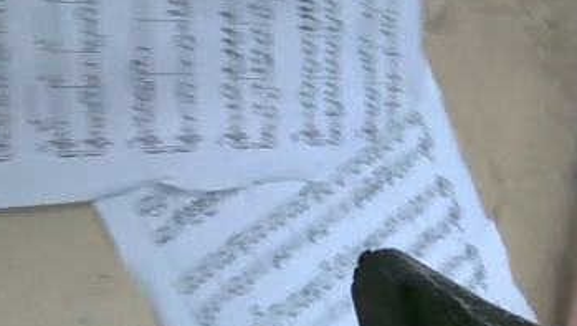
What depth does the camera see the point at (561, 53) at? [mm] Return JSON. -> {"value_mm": 485}
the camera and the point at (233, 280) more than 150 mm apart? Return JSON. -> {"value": true}
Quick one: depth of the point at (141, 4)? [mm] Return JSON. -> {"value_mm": 308}
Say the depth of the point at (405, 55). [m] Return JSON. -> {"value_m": 0.398}
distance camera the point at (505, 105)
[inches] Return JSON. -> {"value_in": 17.8}
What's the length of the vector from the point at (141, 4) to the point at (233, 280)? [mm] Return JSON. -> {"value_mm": 135}
